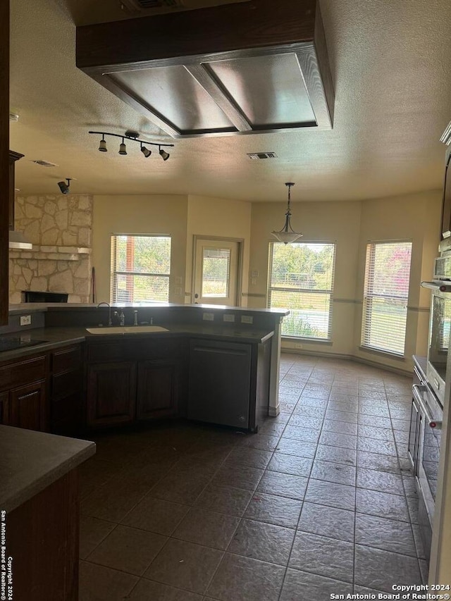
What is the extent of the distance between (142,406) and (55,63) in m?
2.70

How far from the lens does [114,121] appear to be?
3348 millimetres

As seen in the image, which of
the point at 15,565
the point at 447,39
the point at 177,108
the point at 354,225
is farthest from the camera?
the point at 354,225

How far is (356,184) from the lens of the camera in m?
5.43

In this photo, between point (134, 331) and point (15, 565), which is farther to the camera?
point (134, 331)

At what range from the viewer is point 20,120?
340cm

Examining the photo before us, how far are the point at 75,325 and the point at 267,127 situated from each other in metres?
2.54

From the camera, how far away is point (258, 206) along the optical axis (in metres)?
7.20

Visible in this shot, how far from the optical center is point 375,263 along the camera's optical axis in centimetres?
648

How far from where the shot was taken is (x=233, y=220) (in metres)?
7.05

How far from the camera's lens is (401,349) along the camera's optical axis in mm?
5992

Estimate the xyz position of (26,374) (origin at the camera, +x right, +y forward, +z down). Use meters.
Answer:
(-1.37, 2.72, 0.51)

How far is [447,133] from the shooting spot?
7.77 ft

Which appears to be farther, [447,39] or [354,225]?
[354,225]

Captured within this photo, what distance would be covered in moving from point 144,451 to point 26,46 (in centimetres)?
290

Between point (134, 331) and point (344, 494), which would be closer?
point (344, 494)

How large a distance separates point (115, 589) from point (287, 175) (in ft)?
14.8

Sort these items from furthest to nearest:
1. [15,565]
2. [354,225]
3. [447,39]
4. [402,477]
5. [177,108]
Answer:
[354,225] → [402,477] → [177,108] → [447,39] → [15,565]

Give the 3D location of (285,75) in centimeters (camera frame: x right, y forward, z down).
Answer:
(30, 197, -112)

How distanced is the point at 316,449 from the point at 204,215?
4443 millimetres

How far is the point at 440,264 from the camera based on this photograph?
2.44 m

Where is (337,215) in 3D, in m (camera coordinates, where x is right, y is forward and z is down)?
(1.93, 6.78, -1.46)

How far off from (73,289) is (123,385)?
4.18 metres
